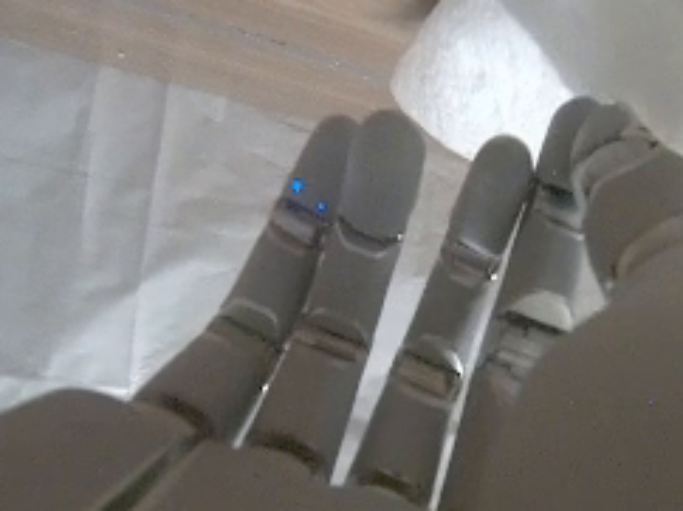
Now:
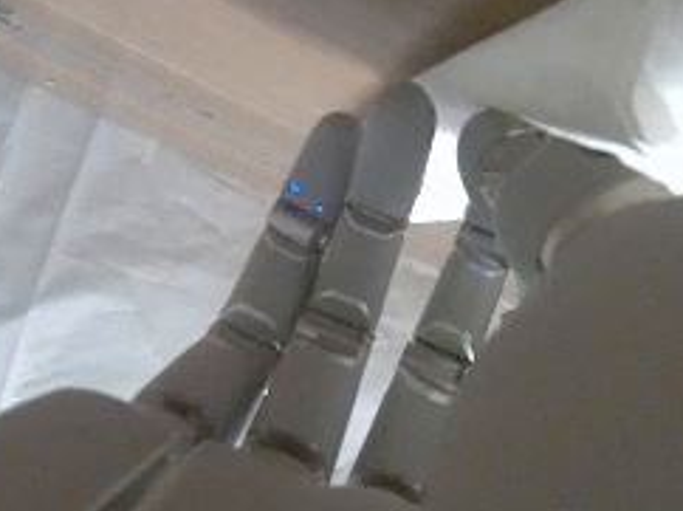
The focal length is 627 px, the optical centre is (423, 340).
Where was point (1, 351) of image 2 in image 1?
[122, 328]
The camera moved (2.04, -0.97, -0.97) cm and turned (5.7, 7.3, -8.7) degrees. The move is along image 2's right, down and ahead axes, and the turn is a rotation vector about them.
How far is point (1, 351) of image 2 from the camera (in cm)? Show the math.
In image 1: (122, 328)
Lens distortion: small
Without the rotation = (122, 328) rotated by (-5.7, -7.3, 8.7) degrees = (18, 337)
Shift in x = 18 - 1 = 17 px
Pixels from centre = 18 - 423 = -405 px
Depth = (focal length * move right - pixels from centre * move ahead) / shift = (627 * 2.04 - (-405) * (-0.97)) / 17 = (1279.08 - 392.85) / 17 = 886.23 / 17 = 52.1 cm
